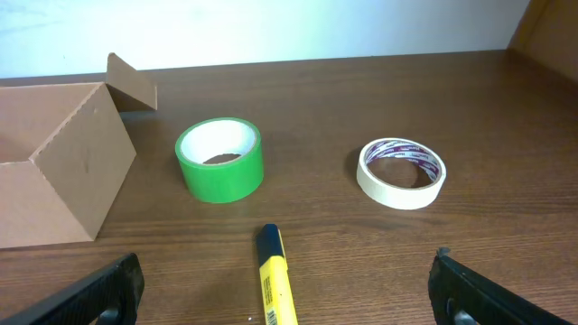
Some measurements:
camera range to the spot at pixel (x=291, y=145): 0.382 m
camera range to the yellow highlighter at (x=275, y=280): 0.225 m
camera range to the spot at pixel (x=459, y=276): 0.079 m
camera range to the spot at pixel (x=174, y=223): 0.291 m
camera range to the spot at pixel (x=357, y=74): 0.542 m
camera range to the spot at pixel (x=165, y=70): 0.568 m
